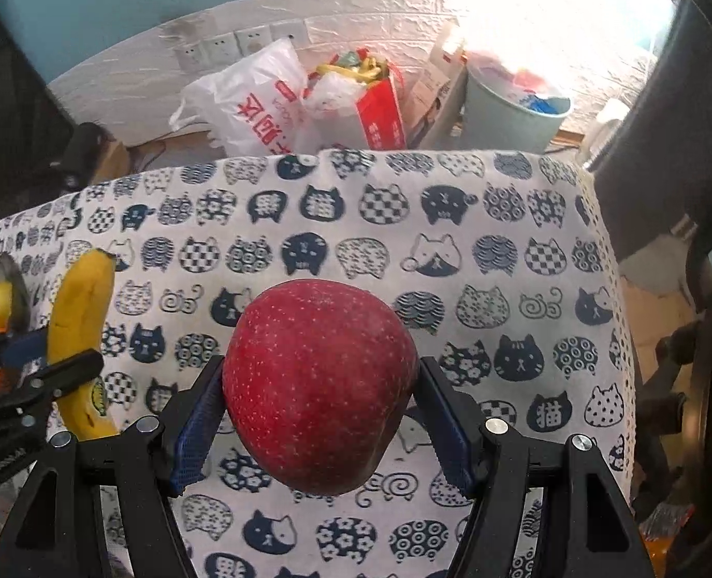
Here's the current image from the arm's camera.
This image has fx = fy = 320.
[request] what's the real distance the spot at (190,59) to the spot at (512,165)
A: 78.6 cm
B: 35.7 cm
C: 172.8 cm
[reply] A
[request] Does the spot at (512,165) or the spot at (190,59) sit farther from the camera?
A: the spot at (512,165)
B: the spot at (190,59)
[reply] B
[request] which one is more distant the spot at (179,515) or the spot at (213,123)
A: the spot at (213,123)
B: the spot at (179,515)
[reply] A
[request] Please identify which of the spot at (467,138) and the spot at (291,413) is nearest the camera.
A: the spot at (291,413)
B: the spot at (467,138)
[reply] A
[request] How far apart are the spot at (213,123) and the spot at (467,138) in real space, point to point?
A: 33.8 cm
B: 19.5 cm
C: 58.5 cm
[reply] C
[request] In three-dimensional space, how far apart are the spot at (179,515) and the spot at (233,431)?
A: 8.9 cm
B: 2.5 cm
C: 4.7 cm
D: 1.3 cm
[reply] A
